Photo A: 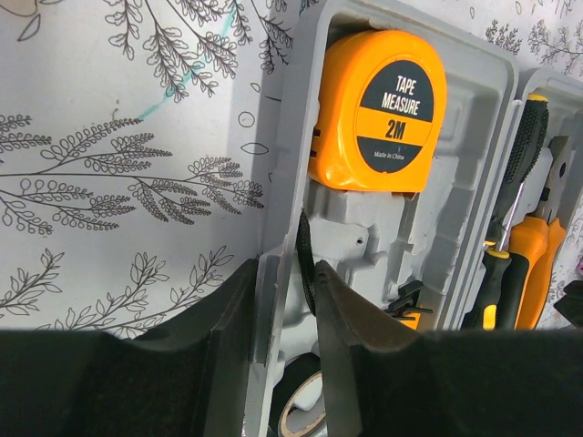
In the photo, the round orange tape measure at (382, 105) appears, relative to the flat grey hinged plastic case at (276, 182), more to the right.
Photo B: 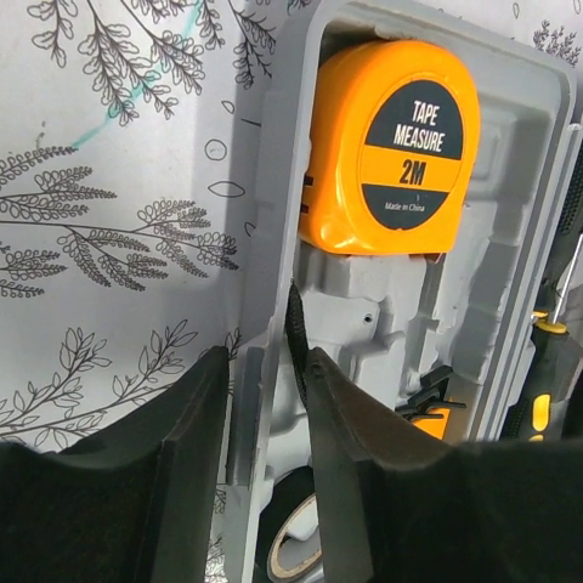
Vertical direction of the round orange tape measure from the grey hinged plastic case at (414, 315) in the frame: up
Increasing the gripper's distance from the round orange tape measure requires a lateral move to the left.
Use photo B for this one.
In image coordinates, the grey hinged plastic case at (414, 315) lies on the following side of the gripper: right.
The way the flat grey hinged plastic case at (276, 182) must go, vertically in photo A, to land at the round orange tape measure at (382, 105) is up.
